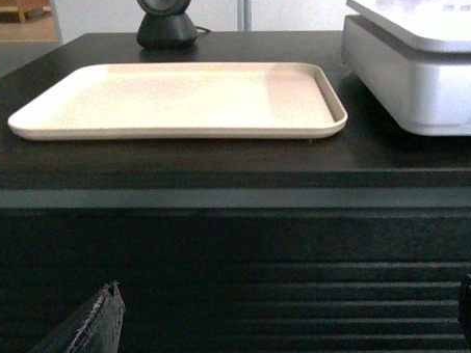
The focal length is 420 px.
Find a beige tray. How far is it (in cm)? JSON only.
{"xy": [180, 98], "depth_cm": 46.8}
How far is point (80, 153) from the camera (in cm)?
35.0
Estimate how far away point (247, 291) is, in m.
0.36
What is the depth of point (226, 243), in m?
0.34
